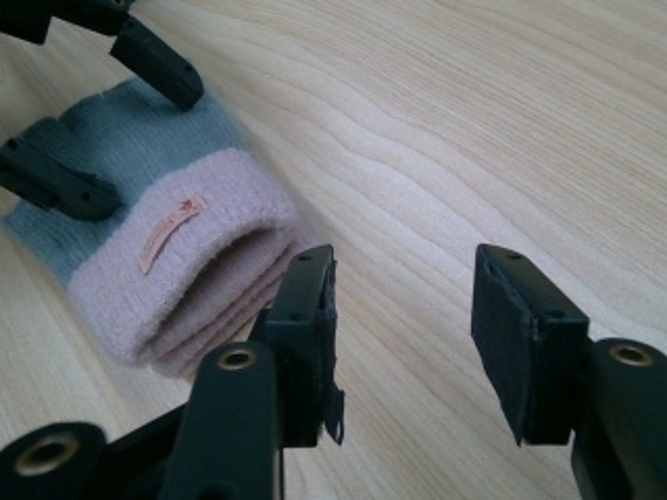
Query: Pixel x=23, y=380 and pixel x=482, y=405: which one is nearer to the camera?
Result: pixel x=482, y=405
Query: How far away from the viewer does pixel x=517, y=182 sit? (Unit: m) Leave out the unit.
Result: 0.189
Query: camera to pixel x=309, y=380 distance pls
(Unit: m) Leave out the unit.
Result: 0.073
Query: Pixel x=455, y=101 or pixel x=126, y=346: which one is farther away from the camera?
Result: pixel x=455, y=101
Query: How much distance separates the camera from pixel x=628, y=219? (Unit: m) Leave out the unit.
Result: 0.171
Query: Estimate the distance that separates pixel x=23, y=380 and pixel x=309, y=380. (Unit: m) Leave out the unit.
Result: 0.171
